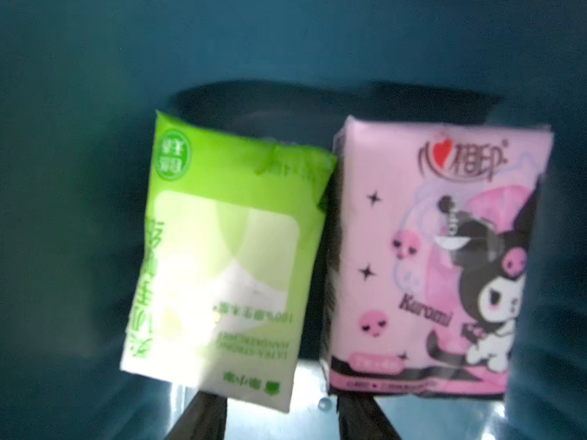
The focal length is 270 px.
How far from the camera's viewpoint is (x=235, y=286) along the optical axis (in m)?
0.067

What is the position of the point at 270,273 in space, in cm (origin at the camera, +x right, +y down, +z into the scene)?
(-0.6, 1.3, 6.8)

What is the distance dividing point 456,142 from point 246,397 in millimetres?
81

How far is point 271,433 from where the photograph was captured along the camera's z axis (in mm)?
109

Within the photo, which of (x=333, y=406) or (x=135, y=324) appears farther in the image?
(x=333, y=406)

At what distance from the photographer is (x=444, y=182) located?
67 millimetres

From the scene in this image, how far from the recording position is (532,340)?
9.9 cm

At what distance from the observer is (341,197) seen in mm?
68

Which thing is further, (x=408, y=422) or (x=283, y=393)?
(x=408, y=422)

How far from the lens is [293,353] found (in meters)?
0.071

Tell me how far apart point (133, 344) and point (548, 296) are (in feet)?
0.438

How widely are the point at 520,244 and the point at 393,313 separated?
0.035 m

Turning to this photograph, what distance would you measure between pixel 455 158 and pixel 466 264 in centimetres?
2.5

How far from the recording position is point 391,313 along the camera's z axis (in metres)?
0.069

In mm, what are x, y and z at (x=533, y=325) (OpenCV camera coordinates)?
(86, 36, 100)

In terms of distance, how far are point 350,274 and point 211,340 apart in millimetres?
40

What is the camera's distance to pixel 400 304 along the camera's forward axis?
2.73 inches

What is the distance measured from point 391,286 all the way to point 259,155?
0.148 ft

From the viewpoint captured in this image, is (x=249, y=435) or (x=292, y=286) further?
(x=249, y=435)

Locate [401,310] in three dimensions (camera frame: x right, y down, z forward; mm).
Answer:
(28, 22, 69)

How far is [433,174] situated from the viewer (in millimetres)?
67
